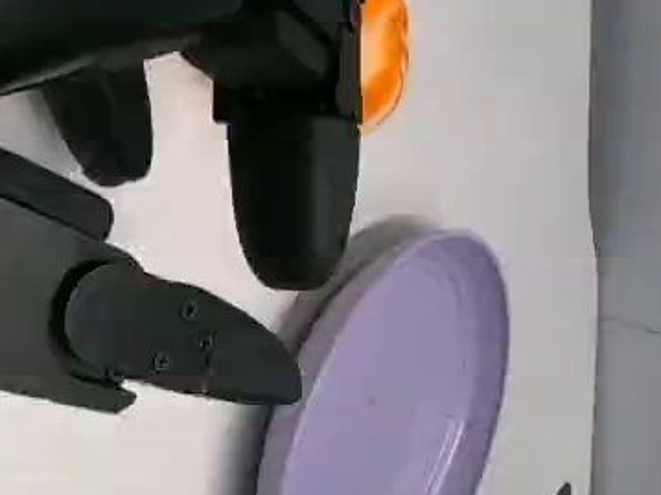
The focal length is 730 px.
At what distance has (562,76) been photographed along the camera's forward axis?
433 millimetres

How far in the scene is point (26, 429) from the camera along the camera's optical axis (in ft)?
0.644

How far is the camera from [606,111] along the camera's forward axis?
50.2 cm

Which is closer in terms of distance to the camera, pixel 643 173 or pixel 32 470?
pixel 32 470

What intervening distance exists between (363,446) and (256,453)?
74 mm

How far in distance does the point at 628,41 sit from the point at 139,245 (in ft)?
1.253

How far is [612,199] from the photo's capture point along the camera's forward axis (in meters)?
0.530

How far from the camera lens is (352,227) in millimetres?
298

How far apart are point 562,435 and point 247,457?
0.371m

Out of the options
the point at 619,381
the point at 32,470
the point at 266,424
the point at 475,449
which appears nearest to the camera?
the point at 32,470

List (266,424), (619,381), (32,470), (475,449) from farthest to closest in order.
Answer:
(619,381) → (475,449) → (266,424) → (32,470)

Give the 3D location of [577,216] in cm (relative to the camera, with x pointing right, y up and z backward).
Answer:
(16.4, 2.2, -50.4)

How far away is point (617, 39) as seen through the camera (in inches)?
18.84

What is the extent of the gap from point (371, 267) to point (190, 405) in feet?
0.294

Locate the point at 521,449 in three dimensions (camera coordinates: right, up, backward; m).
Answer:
(0.129, -0.138, -0.517)

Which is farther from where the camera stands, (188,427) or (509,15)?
(509,15)

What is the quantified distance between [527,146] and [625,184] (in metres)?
0.137

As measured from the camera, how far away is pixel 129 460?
23.0cm

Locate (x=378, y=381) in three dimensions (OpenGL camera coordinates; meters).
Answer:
(0.021, -0.061, -0.338)

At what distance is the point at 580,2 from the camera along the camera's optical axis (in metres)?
0.431

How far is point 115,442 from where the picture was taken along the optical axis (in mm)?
223

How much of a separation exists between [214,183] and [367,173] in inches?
3.29

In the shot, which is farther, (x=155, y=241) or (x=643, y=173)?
(x=643, y=173)
